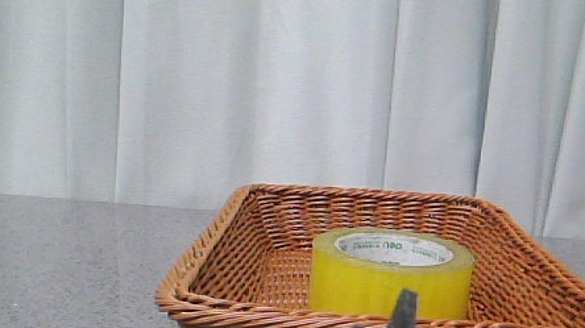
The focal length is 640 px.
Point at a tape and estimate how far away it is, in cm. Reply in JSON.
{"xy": [393, 272], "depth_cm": 39.0}
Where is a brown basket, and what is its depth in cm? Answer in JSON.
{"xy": [231, 326], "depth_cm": 29.3}
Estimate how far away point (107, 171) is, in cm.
76.6
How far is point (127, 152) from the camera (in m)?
0.76
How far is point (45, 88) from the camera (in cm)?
73.8
